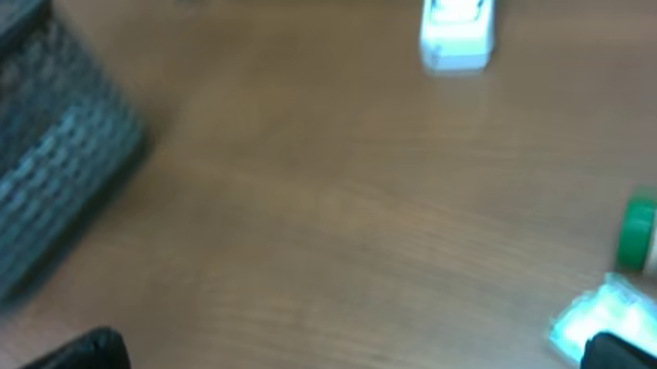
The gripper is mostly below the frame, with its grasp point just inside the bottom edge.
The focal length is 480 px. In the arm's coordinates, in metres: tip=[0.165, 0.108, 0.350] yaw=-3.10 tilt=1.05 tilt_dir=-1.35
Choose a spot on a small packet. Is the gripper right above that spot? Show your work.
Small packet: pixel (616, 311)
Spot straight below the gripper: below the picture
Offset right in the picture ≈ 0.122 m
Offset up in the picture ≈ 0.109 m
Picture right, in the arm's axes = (cos(yaw), sin(yaw)) = (cos(-3.10), sin(-3.10)) = (-0.999, -0.042)
Picture up, in the arm's axes = (-sin(yaw), cos(yaw)) = (0.042, -0.999)
Move = offset right · picture right + offset up · picture up = 0.122 · (-0.999, -0.042) + 0.109 · (0.042, -0.999) = (-0.117, -0.114) m
New position = tip + move = (0.165, 0.108) + (-0.117, -0.114) = (0.048, -0.006) m
Length of the move = √((-0.117)² + (-0.114)²) = 0.163 m
Lined up (within 0.02 m)? 0.163 ≥ 0.02, so no
